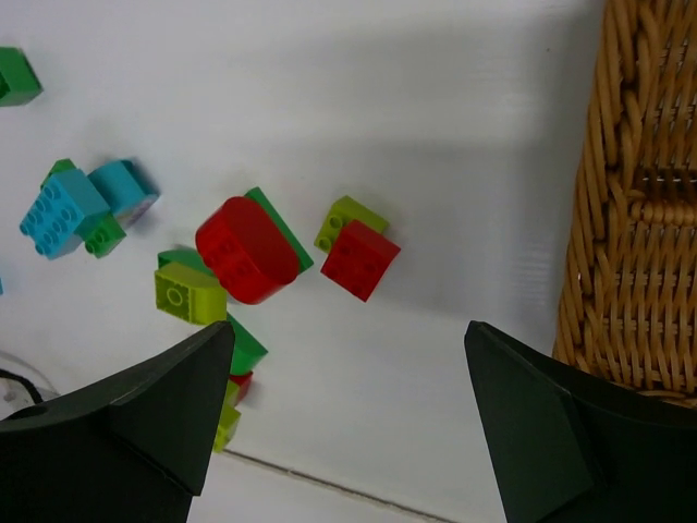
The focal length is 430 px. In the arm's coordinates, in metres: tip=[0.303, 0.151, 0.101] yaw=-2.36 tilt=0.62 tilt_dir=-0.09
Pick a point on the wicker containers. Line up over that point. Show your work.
Wicker containers: pixel (643, 218)
Where the gripper would land: (434, 232)
Offset right in the image ≈ 0.089 m
Offset up in the image ≈ 0.034 m
Image right, in the arm's axes = (cos(yaw), sin(yaw)) = (cos(-2.36), sin(-2.36)) = (-0.710, -0.704)
Image up, in the arm's axes = (-sin(yaw), cos(yaw)) = (0.704, -0.710)
Move = offset right × image right + offset up × image up = 0.089 × (-0.710, -0.704) + 0.034 × (0.704, -0.710) = (-0.039, -0.087) m
Target = tip + move = (0.303, 0.151) + (-0.039, -0.087) = (0.264, 0.064) m
Distance to move = √((-0.039)² + (-0.087)²) = 0.095 m
Lined up before moving (within 0.02 m)? 0.095 ≥ 0.02, so no
